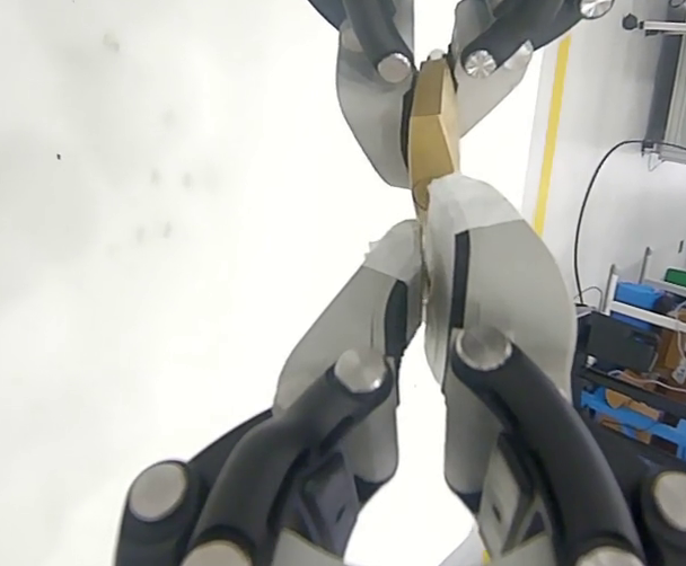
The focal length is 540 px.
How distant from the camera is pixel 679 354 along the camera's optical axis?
9.034ft

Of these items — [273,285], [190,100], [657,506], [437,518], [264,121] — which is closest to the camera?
[657,506]

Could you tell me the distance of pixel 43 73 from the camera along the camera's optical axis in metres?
0.216

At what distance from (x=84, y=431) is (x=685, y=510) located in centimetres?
27.9

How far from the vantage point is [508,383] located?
8.3 centimetres

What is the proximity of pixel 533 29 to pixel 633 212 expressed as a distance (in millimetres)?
3520

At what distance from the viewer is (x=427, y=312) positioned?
0.117 m

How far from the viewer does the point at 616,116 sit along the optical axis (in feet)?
8.231

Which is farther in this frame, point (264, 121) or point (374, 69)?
point (264, 121)

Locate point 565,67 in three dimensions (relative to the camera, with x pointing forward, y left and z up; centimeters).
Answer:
(198.0, -90.0, 86.1)

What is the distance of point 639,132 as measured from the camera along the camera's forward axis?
2823 mm

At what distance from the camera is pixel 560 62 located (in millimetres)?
1945

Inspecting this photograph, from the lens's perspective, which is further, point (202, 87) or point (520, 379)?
point (202, 87)

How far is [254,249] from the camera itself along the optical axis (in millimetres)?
317

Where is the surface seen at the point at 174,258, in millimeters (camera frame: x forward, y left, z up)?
(284, 84, 13)

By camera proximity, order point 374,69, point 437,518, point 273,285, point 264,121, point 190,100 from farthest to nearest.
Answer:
1. point 437,518
2. point 273,285
3. point 264,121
4. point 190,100
5. point 374,69

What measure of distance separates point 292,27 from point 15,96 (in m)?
0.142

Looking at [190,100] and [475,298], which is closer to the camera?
[475,298]

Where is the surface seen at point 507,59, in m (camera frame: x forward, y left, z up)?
(0.131, -0.043, 0.058)

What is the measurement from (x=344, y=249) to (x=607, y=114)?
8.358 feet

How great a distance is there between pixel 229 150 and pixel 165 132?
3.7 centimetres

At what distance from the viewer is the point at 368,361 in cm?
8.8
